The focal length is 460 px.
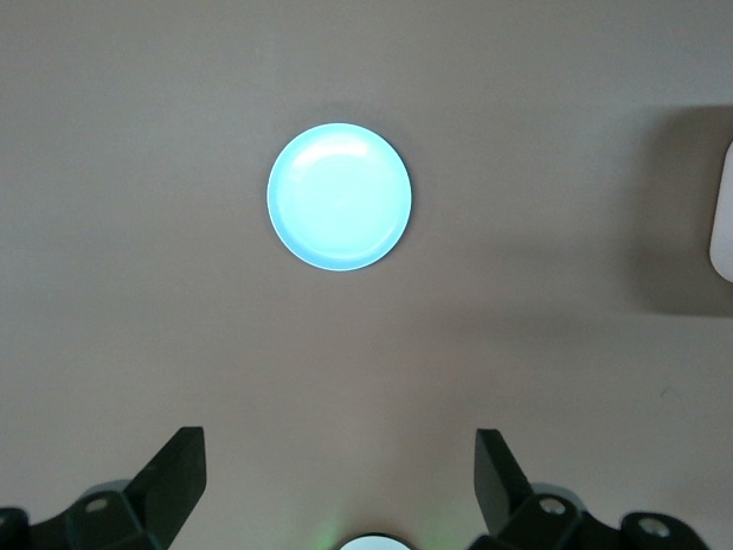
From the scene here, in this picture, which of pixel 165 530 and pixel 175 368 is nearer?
pixel 165 530

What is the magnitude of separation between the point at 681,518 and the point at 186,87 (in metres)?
0.91

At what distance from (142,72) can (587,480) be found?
2.702 feet

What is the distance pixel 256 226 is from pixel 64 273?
0.30 m

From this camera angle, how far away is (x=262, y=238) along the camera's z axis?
24.42 inches

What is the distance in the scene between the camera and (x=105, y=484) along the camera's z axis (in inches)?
28.41

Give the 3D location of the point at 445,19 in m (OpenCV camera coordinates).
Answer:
(0.094, -0.304, 0.546)

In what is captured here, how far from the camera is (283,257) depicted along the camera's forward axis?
0.62 metres

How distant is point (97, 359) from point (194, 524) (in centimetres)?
30.4

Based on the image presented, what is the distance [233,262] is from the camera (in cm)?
63.0

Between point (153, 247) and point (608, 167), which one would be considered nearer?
point (608, 167)

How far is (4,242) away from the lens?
65.5 cm

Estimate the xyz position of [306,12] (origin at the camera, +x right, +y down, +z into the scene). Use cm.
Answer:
(-7.3, -31.9, 55.9)

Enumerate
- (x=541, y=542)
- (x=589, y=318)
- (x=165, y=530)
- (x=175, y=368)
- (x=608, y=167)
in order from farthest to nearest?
(x=175, y=368) > (x=589, y=318) > (x=608, y=167) > (x=165, y=530) > (x=541, y=542)

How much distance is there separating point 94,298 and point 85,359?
0.326 feet

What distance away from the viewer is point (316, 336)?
0.64 meters

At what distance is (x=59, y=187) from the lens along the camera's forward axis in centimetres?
63.1

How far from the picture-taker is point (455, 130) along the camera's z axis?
0.57 metres

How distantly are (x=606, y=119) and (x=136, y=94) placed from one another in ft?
1.94

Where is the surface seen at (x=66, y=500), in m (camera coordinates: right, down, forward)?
(-0.488, 0.368, 0.738)

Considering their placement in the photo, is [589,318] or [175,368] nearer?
[589,318]

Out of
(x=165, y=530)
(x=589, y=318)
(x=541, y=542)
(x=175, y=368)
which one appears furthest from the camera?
(x=175, y=368)

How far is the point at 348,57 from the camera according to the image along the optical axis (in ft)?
1.85
